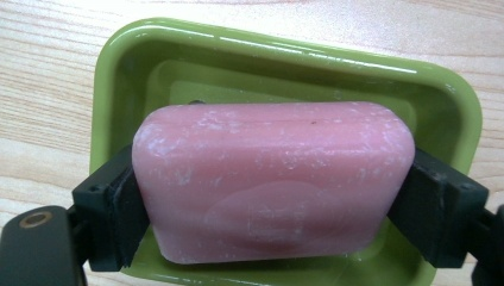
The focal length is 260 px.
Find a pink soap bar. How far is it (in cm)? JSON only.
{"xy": [270, 179], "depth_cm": 6.4}
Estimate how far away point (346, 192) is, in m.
0.068
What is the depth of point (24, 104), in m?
0.119
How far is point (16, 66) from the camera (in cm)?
11.6
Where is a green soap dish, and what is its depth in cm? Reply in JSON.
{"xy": [172, 62], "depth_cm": 9.9}
